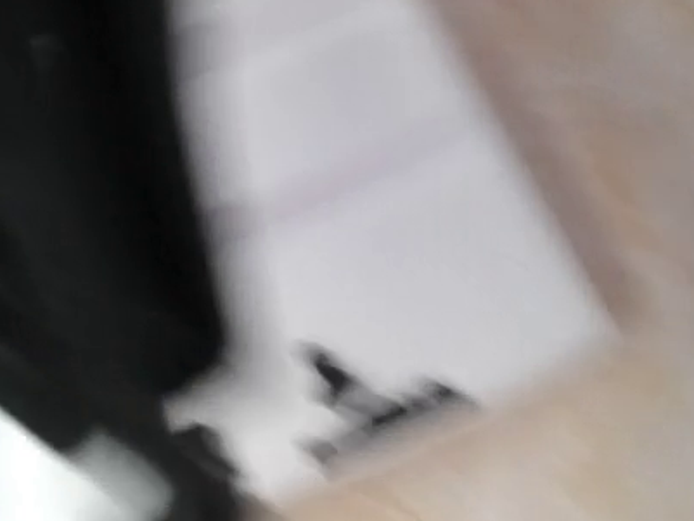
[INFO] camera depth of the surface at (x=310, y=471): 307 mm.
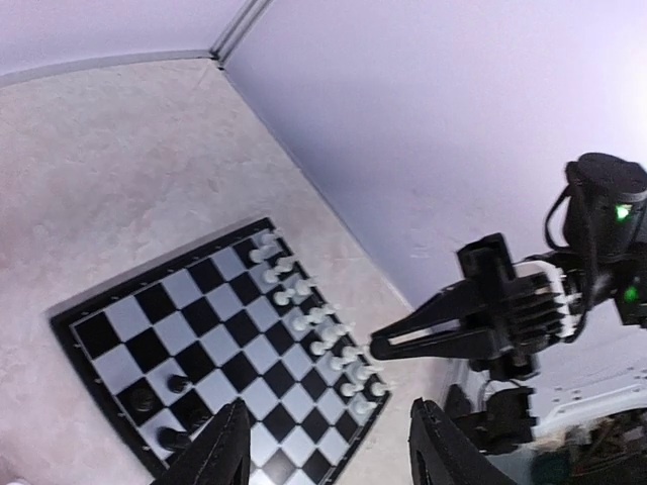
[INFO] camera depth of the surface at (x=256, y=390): 314 mm.
